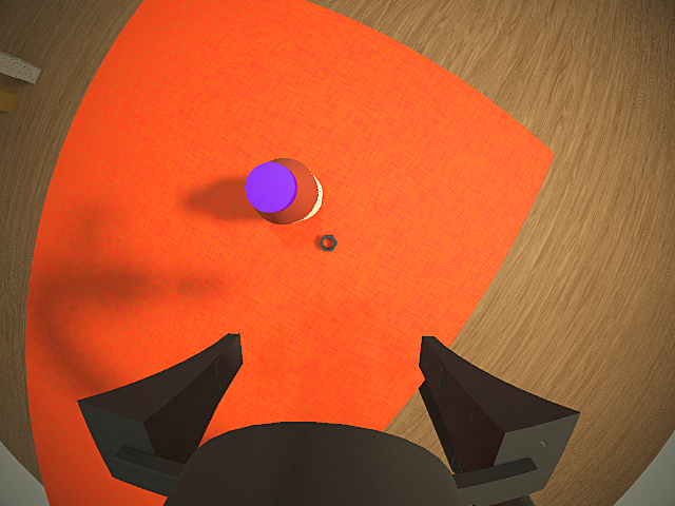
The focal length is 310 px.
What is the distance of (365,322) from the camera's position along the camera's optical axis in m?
0.330

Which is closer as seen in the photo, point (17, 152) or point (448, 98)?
point (448, 98)

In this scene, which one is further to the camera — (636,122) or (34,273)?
(636,122)

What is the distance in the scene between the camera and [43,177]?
1202 millimetres

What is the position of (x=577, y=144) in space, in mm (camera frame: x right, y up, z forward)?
(1224, 552, 1164)

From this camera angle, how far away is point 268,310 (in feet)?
1.080

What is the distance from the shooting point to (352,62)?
0.290 metres

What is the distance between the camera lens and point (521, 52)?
110.2 cm

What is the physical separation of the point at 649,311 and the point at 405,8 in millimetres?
2383

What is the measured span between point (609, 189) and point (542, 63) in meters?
0.761

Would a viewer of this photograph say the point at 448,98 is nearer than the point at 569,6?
Yes

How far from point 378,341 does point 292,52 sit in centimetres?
33.9

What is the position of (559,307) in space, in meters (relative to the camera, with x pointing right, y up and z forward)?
(1.148, -0.281, 1.284)

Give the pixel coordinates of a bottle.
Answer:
(281, 191)

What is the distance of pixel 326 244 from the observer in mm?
318

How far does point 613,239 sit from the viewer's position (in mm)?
1230

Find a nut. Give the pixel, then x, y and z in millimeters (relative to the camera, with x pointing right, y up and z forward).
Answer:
(328,249), at (-9, 4, 311)

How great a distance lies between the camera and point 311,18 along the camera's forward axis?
11.06 inches

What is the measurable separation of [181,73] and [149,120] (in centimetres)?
6.9
